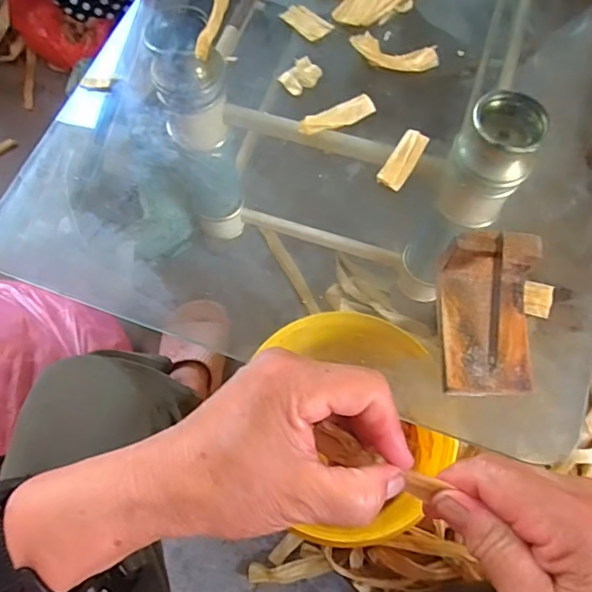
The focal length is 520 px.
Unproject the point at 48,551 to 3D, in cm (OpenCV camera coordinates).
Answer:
(-9.9, 10.2, 20.6)

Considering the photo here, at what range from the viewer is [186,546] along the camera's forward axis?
30.29 inches

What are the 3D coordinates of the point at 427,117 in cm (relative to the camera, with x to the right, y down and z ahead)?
(12.4, -16.8, 49.3)

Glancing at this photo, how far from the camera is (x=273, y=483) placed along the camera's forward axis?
20.6 cm

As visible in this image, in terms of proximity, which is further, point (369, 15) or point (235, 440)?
point (369, 15)

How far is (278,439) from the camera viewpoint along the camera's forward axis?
210mm

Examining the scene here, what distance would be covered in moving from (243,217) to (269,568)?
0.526m

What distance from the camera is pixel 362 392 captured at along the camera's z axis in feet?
0.716

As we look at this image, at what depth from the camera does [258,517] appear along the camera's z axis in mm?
206

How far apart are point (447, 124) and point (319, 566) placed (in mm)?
599

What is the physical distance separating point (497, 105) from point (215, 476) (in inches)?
17.40

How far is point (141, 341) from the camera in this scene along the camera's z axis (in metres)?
0.809

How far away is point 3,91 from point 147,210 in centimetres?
58.4

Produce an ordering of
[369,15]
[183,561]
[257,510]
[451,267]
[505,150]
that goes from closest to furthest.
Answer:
[257,510] → [451,267] → [505,150] → [369,15] → [183,561]

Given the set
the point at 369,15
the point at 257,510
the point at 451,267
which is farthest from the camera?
the point at 369,15

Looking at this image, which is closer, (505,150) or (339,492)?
(339,492)

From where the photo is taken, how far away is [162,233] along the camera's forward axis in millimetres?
789

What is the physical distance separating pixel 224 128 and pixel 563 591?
22.09 inches

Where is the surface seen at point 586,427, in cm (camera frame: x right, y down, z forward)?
(41.4, 18.8, 74.6)

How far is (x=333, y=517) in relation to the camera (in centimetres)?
20.9

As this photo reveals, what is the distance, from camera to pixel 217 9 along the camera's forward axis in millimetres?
513

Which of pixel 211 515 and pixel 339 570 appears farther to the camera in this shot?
pixel 339 570

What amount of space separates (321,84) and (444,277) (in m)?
0.227
